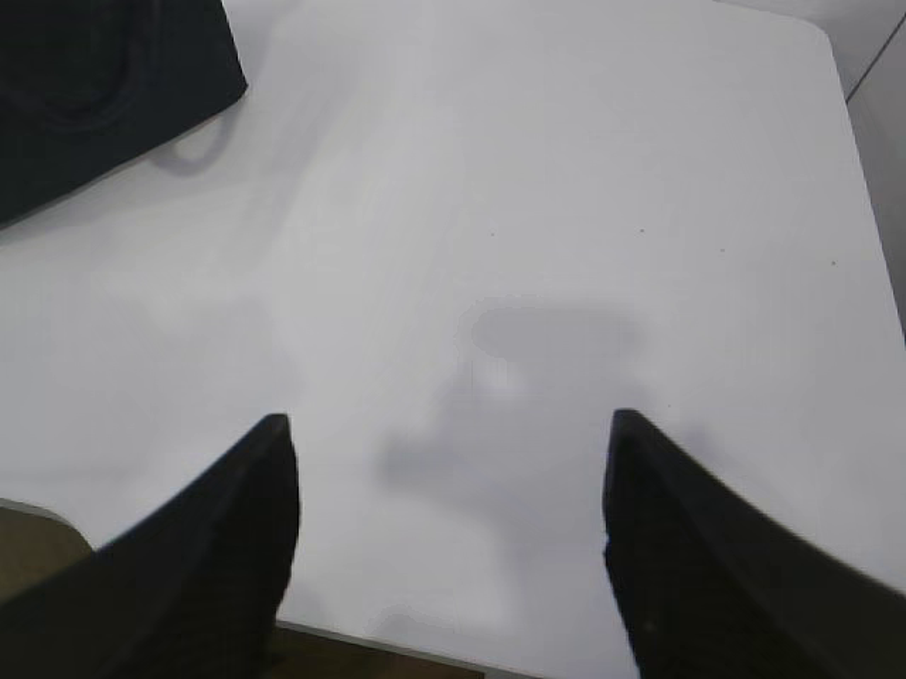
The lateral correction needed for the bag at (x=106, y=78) is to the left.
Projected onto the approach axis, the distance from the fingertips to the bag at (x=106, y=78) comes to 0.284 meters.
